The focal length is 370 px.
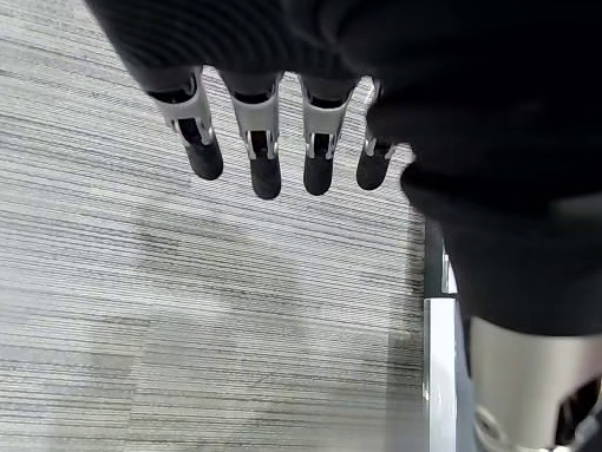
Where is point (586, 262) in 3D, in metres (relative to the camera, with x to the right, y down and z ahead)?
(0.046, 0.006, 0.058)

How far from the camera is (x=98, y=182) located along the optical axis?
1.588 ft

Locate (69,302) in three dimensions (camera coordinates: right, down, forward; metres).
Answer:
(-0.275, 0.092, 0.449)

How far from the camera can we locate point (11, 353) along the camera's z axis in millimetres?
430

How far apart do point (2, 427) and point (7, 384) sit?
4.7cm

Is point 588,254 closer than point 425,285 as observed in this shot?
Yes

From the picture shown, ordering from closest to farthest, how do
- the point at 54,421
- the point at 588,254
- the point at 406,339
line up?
the point at 588,254
the point at 54,421
the point at 406,339

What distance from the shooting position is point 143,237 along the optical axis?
0.479m

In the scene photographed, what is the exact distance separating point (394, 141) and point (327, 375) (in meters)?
0.465

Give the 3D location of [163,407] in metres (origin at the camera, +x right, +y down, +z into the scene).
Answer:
(-0.166, 0.220, 0.442)

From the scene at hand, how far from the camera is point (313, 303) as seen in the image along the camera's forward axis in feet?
1.640

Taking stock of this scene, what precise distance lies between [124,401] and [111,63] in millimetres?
435

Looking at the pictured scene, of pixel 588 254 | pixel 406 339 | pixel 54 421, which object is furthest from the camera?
pixel 406 339

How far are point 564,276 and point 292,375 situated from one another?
459 mm

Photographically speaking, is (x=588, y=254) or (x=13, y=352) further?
(x=13, y=352)

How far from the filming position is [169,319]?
0.463 m

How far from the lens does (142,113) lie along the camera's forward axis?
0.515 metres

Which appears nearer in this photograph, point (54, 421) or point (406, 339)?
point (54, 421)

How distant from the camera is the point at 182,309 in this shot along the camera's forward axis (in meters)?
0.468

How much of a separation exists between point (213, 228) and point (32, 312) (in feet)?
0.741

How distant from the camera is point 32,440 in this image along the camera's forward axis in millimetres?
415

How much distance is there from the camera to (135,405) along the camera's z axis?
438mm

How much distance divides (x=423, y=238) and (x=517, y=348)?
1.664ft
